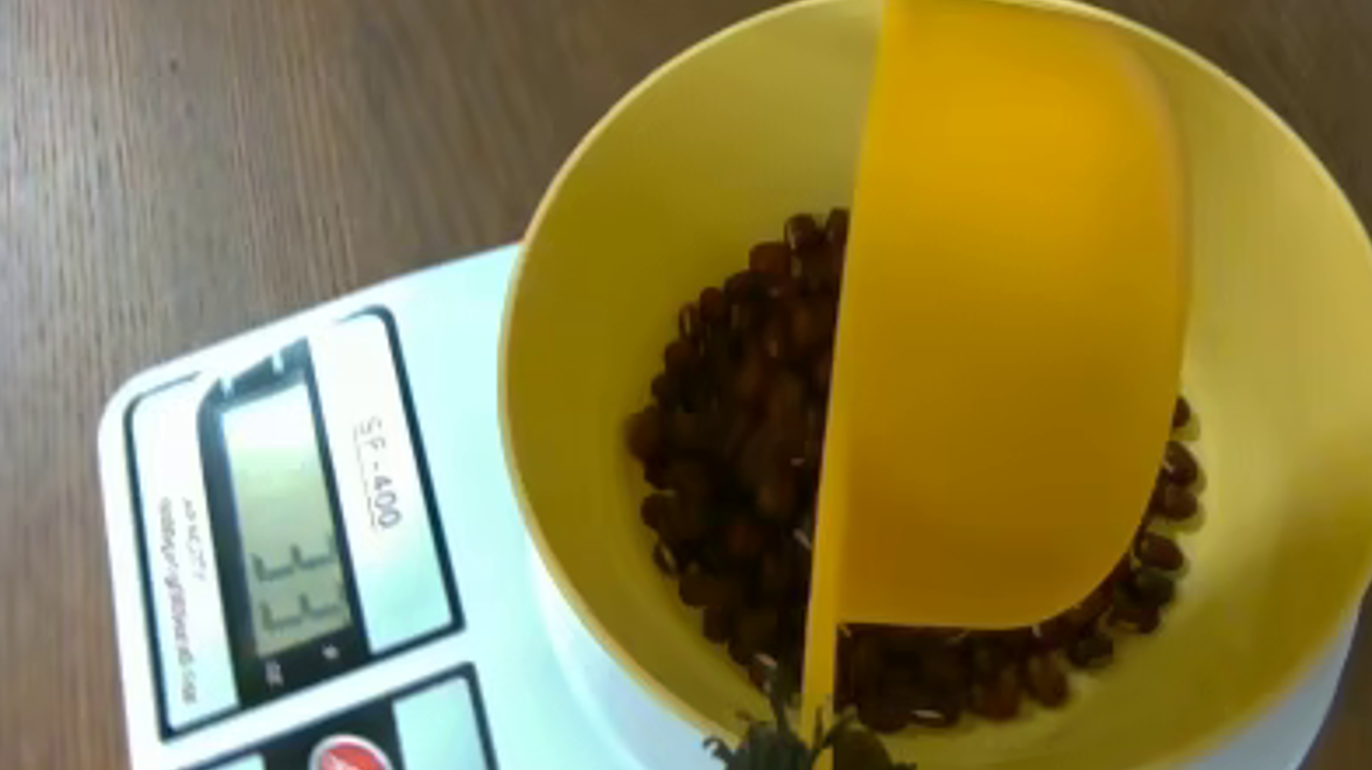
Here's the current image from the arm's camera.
> What's the minimum gripper opening that fits around the display? Tell me briefly.
The width across the display works out to 1.7 cm.
> Give the 3D distance separating the pale yellow bowl at (719, 148) and the display at (292, 558). Answer in a sentence.
Taking depth into account, the pale yellow bowl at (719, 148) and the display at (292, 558) are 10.9 cm apart.
> Checking: how far is the pale yellow bowl from my camera right now? Answer in a sentence.
Seen from the camera, the pale yellow bowl lies at a depth of 18.1 cm.
